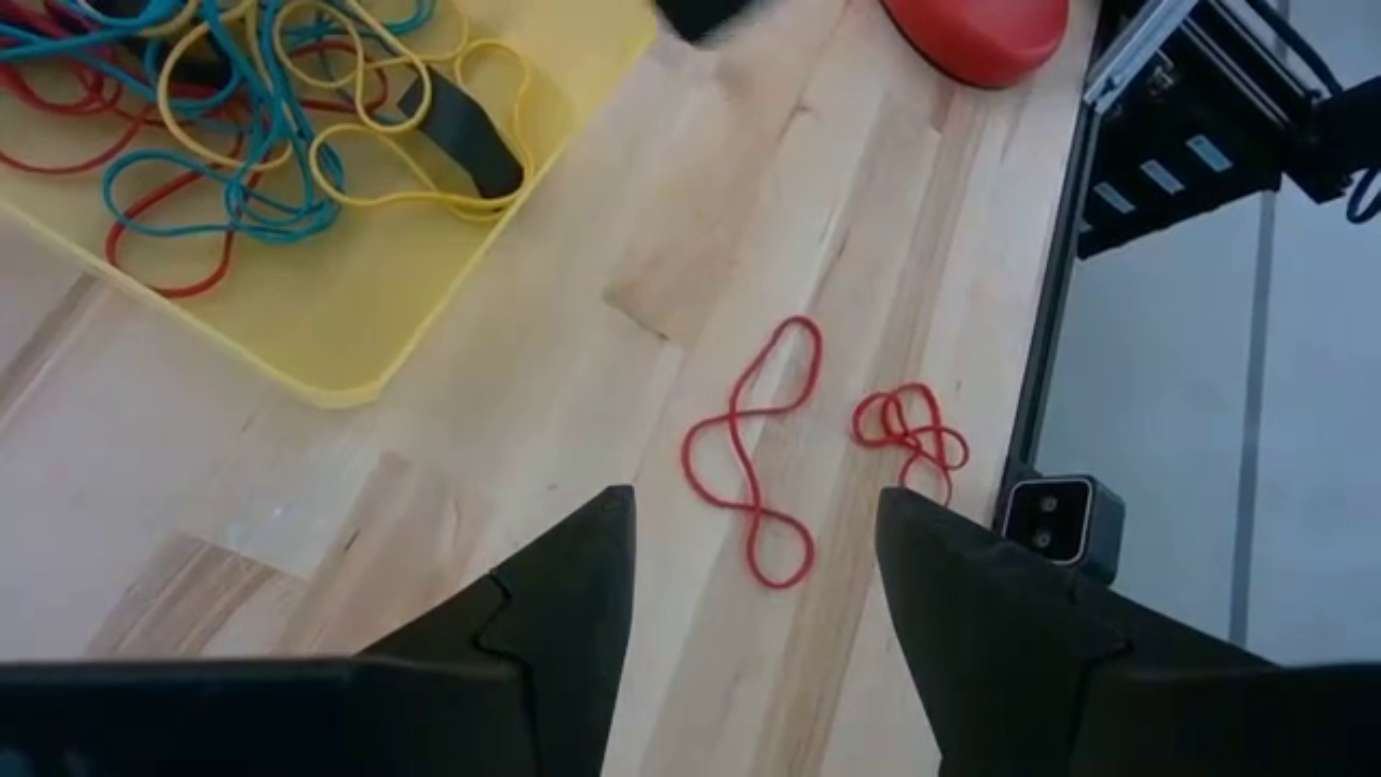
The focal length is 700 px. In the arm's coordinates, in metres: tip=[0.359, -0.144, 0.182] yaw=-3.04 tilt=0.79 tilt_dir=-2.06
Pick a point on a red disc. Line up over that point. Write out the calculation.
Red disc: pixel (985, 39)
Going straight down, the gripper lands at: (487, 564)
Offset right in the image: about 0.250 m
Offset up in the image: about 0.305 m
Image right, in the arm's axes = (cos(yaw), sin(yaw)) = (cos(-3.04), sin(-3.04)) = (-0.995, -0.101)
Image up, in the arm's axes = (-sin(yaw), cos(yaw)) = (0.101, -0.995)
Move = offset right * image right + offset up * image up = 0.250 * (-0.995, -0.101) + 0.305 * (0.101, -0.995) = (-0.218, -0.329) m
Target = tip + move = (0.359, -0.144) + (-0.218, -0.329) = (0.141, -0.473) m
Distance to move = sqrt((-0.218)^2 + (-0.329)^2) = 0.395 m
Lined up already (within 0.02 m)? 0.395 >= 0.02, so no
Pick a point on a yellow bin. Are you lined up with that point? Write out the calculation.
Yellow bin: pixel (324, 305)
Going straight down, the gripper lands at: (487, 564)
Offset right in the image: about -0.067 m
Offset up in the image: about 0.089 m
Image right, in the arm's axes = (cos(yaw), sin(yaw)) = (cos(-3.04), sin(-3.04)) = (-0.995, -0.101)
Image up, in the arm's axes = (-sin(yaw), cos(yaw)) = (0.101, -0.995)
Move = offset right * image right + offset up * image up = -0.067 * (-0.995, -0.101) + 0.089 * (0.101, -0.995) = (0.076, -0.082) m
Target = tip + move = (0.359, -0.144) + (0.076, -0.082) = (0.435, -0.226) m
Distance to move = sqrt(0.076^2 + (-0.082)^2) = 0.112 m
Lined up (within 0.02 m)? 0.112 >= 0.02, so no
